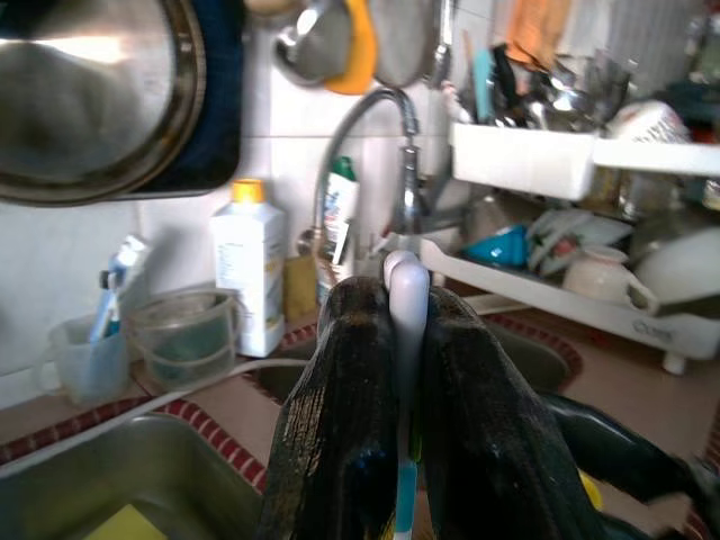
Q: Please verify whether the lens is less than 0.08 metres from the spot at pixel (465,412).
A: Yes
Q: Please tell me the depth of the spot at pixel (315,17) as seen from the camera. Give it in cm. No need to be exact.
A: Roughly 54 centimetres
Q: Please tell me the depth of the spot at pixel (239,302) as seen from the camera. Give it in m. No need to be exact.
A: Roughly 0.57 metres
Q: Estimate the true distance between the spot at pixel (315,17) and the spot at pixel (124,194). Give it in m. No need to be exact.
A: Roughly 0.30 metres
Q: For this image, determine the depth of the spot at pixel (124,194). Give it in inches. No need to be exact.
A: Roughly 18 inches
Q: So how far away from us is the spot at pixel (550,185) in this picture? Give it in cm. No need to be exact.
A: Roughly 68 centimetres
